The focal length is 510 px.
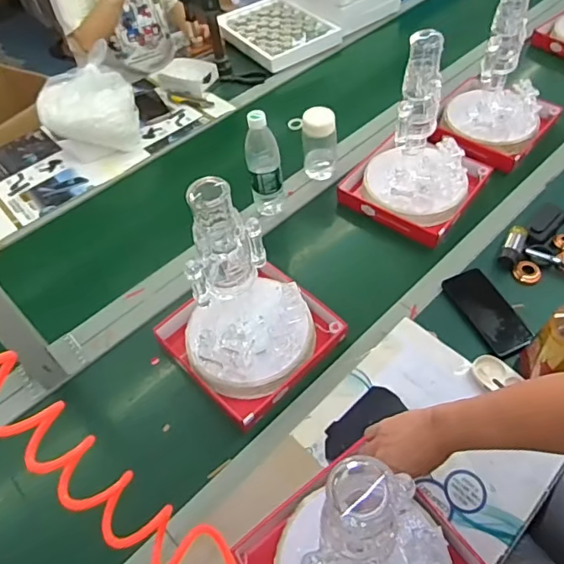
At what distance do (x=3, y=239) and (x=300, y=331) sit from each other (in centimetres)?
65.1

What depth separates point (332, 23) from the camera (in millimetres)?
1319

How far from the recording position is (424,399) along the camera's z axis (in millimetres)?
766

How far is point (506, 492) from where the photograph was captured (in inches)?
27.12

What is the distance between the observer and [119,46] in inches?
56.38

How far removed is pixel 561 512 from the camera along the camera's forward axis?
27.95 inches

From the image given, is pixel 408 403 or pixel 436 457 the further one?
pixel 408 403

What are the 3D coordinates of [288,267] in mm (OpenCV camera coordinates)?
(16, -33, 1131)

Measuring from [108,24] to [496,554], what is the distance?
1.41 metres

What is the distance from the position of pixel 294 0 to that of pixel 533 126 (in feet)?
2.55

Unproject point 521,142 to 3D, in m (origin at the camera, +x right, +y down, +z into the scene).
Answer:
(0.496, -0.289, 1.026)

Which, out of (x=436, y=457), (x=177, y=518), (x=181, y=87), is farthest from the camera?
(x=181, y=87)

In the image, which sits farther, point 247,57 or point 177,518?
point 247,57

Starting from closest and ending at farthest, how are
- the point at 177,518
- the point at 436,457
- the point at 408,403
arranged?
the point at 436,457
the point at 177,518
the point at 408,403

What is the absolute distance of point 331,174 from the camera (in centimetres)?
106.9

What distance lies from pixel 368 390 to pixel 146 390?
349 millimetres

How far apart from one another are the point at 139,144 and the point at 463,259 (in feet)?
2.49

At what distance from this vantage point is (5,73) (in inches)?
58.98

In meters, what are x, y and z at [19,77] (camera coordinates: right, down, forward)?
(-0.788, -0.616, 1.524)

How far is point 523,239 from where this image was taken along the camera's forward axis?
0.88 meters

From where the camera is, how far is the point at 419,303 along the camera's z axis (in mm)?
863

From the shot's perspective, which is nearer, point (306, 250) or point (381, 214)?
point (381, 214)

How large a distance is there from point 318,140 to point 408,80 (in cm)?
22.9
